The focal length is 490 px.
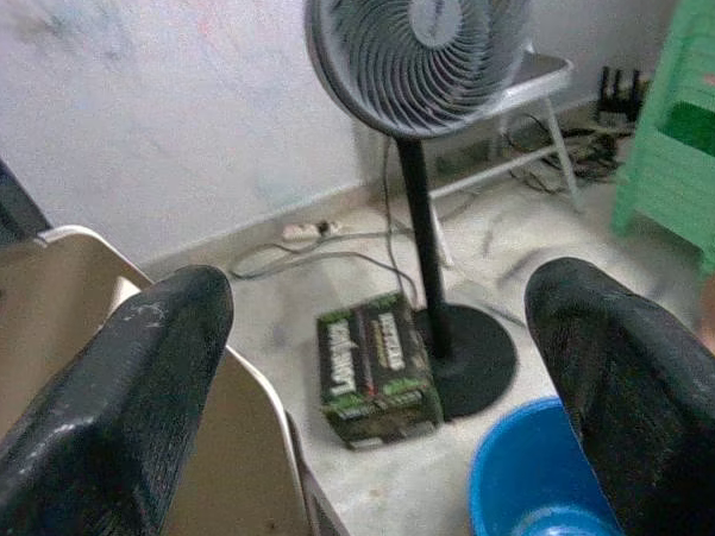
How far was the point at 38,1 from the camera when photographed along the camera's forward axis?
101.3 centimetres

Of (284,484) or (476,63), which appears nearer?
(284,484)

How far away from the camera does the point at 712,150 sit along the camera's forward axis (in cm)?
92.3

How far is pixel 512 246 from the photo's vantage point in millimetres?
1222

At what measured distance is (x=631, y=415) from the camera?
6.8 cm

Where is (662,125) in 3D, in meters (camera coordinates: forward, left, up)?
(0.996, -0.628, 0.295)

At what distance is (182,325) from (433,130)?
1.751ft

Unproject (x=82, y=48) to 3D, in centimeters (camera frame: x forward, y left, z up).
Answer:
(108.1, 62.2, 49.8)

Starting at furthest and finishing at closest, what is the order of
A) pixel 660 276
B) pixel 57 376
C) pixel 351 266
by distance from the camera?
pixel 351 266 → pixel 660 276 → pixel 57 376

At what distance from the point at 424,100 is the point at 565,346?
0.513 meters

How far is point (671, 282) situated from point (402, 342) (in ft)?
2.074

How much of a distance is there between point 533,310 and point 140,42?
1.267m

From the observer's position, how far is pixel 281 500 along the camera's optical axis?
287 millimetres

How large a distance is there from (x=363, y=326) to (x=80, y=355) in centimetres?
86.5

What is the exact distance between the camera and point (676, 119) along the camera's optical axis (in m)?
0.976

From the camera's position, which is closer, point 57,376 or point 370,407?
point 57,376

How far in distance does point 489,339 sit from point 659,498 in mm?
969

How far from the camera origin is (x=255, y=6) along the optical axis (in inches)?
45.49

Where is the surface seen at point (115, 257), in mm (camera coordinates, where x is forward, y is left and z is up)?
(273, 137, 6)

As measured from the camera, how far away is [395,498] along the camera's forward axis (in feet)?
2.708

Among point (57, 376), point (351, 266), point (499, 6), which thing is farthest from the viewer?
point (351, 266)

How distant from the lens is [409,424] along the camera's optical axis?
0.859 meters

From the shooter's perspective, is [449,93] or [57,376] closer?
[57,376]
